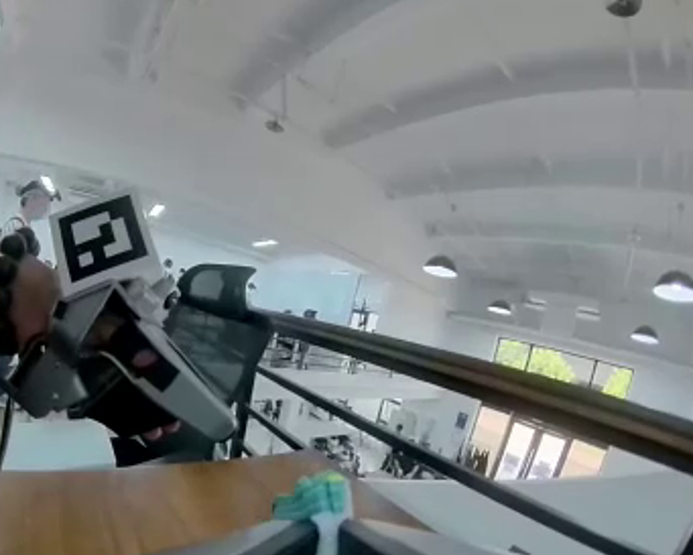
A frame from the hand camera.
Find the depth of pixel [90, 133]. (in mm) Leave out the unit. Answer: 2998
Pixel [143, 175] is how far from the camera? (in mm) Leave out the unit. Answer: 3552
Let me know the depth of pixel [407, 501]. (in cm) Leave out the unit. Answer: 176.4
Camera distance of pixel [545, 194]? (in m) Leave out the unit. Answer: 4.130
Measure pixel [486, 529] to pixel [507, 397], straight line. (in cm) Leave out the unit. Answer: 187.1
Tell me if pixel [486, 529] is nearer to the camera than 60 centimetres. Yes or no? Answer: no
